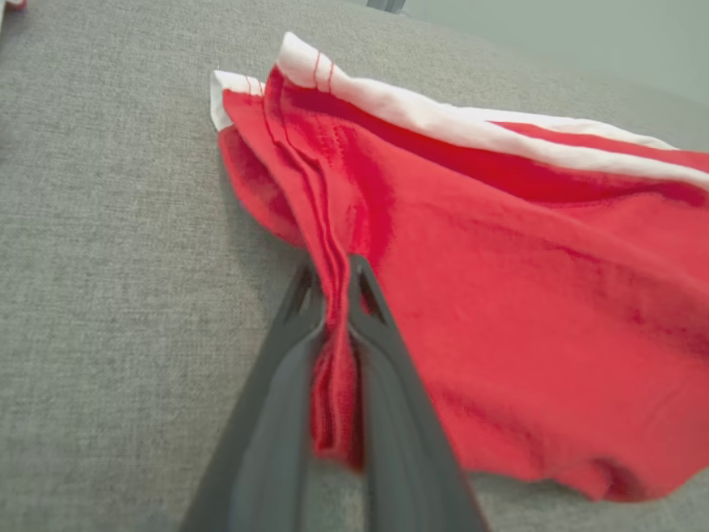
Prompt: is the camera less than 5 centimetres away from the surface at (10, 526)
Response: no

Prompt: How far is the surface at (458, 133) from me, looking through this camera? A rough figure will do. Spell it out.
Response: fourteen centimetres

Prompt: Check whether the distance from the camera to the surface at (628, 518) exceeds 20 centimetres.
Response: no

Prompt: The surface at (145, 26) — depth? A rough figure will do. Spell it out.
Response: seventeen centimetres

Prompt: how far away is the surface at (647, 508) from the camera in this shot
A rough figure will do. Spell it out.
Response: thirteen centimetres

